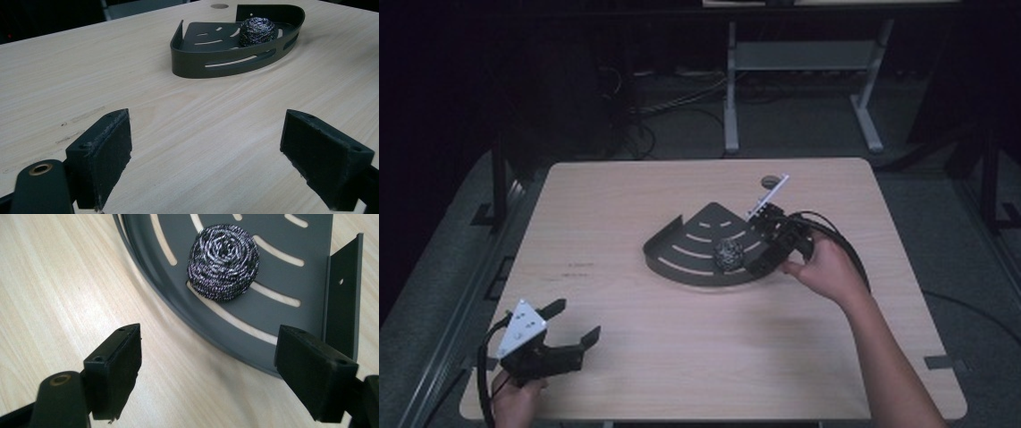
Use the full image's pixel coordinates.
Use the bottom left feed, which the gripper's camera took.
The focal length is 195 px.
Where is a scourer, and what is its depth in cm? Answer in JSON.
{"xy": [223, 262], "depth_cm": 15.2}
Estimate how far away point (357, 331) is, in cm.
14.4
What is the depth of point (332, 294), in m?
0.18
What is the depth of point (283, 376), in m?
0.09
